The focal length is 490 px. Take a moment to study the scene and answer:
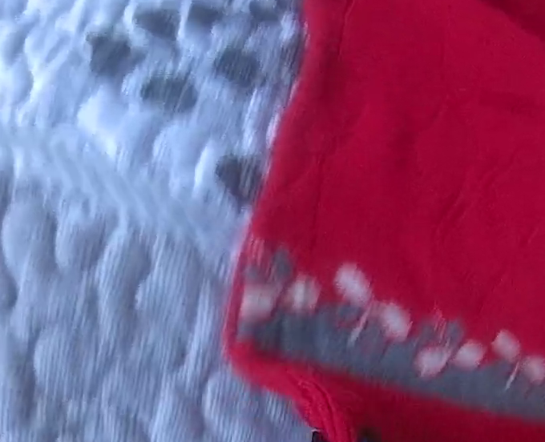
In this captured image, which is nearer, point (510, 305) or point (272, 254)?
point (272, 254)

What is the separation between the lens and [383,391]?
162mm

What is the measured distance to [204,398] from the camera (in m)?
0.14

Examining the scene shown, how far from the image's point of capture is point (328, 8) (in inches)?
8.85

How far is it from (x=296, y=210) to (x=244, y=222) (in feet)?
0.06

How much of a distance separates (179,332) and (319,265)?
0.177 feet

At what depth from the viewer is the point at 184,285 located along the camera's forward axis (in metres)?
0.15

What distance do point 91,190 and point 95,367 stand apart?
5.6 cm

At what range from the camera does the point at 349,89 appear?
208 mm

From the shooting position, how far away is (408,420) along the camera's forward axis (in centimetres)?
15.9

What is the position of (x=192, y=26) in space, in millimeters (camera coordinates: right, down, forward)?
(-34, -81, 192)

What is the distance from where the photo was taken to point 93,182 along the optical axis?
0.15m

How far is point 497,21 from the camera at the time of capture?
28.6cm

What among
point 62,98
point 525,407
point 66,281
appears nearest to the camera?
point 66,281

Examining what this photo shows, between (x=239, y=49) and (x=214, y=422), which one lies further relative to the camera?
(x=239, y=49)

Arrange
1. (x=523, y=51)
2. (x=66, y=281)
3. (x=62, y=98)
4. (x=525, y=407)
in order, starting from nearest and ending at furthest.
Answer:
(x=66, y=281) → (x=62, y=98) → (x=525, y=407) → (x=523, y=51)

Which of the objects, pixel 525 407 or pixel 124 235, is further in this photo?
pixel 525 407

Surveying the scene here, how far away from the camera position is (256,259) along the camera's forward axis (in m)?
0.16

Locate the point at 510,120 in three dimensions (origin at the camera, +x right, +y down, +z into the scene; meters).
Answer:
(0.128, -0.060, 0.247)

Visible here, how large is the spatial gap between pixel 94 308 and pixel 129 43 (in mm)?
101

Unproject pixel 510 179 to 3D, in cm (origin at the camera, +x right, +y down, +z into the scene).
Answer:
(11.8, -2.5, 22.8)

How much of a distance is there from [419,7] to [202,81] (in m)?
0.15

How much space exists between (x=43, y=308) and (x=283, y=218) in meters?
0.09
